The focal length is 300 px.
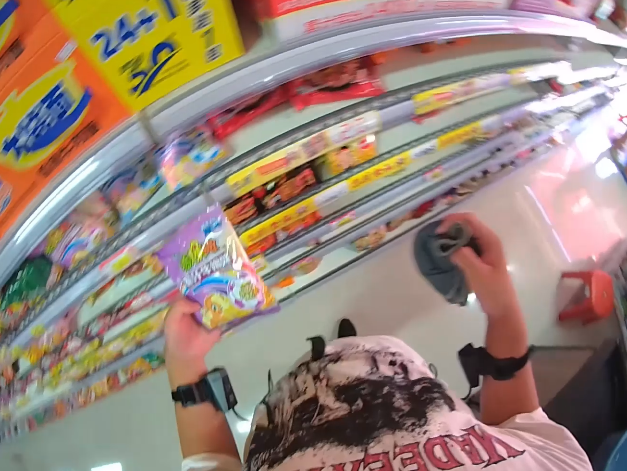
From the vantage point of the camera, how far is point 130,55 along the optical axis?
0.700ft

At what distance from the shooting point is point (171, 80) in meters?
0.268

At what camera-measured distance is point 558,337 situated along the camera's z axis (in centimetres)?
187.5

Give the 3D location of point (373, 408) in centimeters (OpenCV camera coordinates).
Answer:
(7.2, 20.1, 30.0)

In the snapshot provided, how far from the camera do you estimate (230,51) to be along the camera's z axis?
28.0 cm

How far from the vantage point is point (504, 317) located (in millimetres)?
306

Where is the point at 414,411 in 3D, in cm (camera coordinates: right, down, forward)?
(11.2, 18.9, 26.7)

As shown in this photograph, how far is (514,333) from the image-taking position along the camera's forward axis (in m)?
0.304

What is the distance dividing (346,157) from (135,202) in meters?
0.462

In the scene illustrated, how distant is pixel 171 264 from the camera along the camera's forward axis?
382 mm

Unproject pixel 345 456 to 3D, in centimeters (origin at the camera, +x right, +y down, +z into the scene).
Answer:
(3.0, 20.4, 21.7)

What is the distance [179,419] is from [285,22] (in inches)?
22.01

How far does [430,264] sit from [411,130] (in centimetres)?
50.0

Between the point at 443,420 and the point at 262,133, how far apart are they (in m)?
0.482

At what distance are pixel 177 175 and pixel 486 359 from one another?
21.85 inches

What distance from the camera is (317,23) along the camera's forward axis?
0.287 m

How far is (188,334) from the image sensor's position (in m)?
0.405
